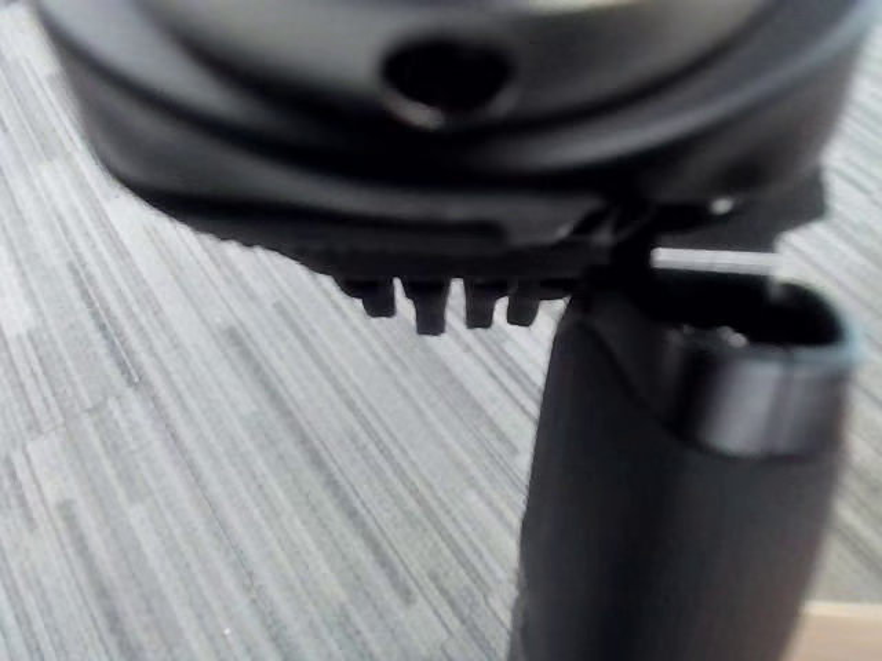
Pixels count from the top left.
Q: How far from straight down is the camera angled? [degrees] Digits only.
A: 30
